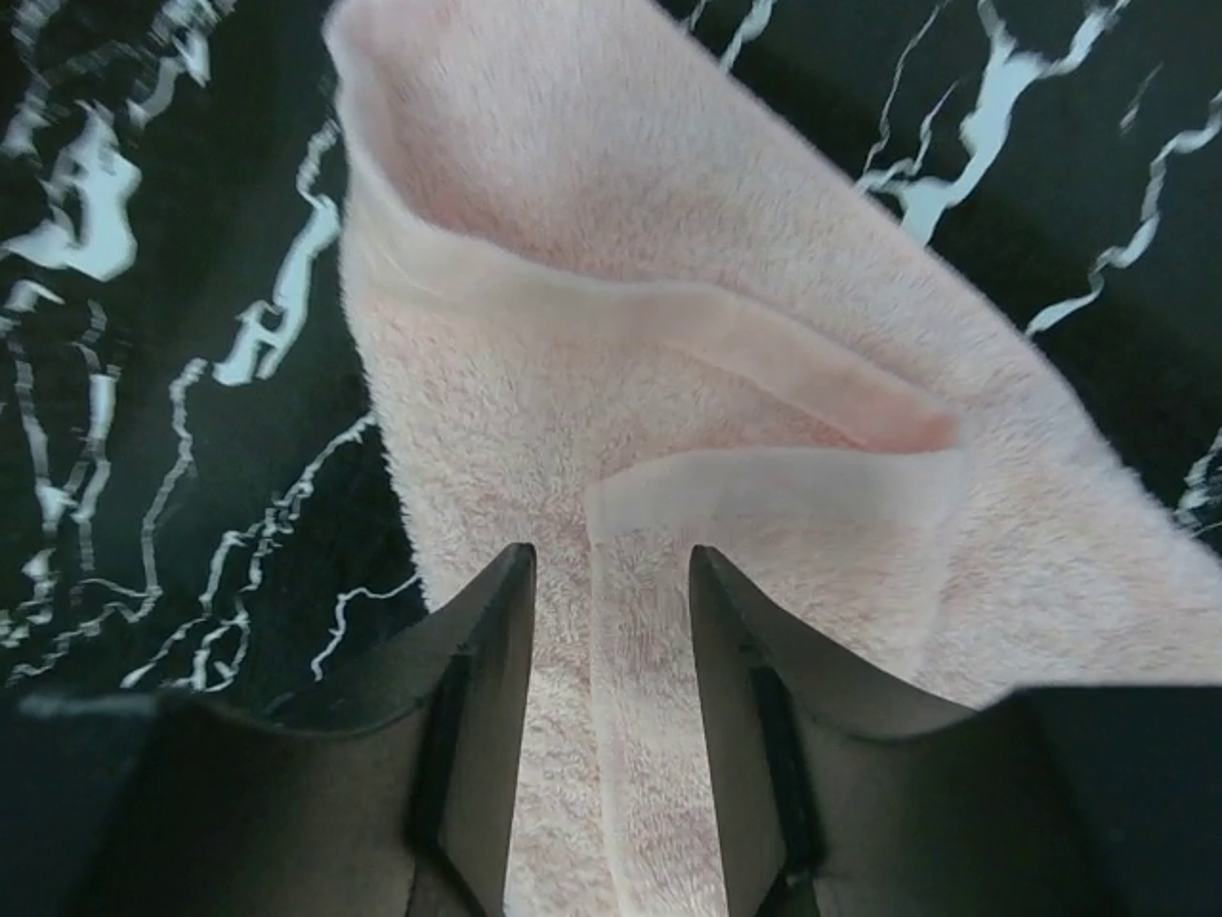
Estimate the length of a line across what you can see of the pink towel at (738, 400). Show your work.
True size ≈ 13.8 cm
Endpoints: (400, 492), (1008, 327)
Size in pixels = sqrt((1008 - 400)^2 + (492 - 327)^2) = 630 px
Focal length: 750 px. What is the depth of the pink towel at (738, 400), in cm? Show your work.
Depth = focal length * true size / size in pixels = 750 * 13.8 / 630 = 16.4 cm
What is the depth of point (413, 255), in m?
0.155
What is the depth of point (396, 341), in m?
0.166
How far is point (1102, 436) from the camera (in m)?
0.157
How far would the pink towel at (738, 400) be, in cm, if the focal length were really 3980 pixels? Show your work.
Depth = focal length * true size / size in pixels = 3980 * 13.8 / 630 = 87.2 cm
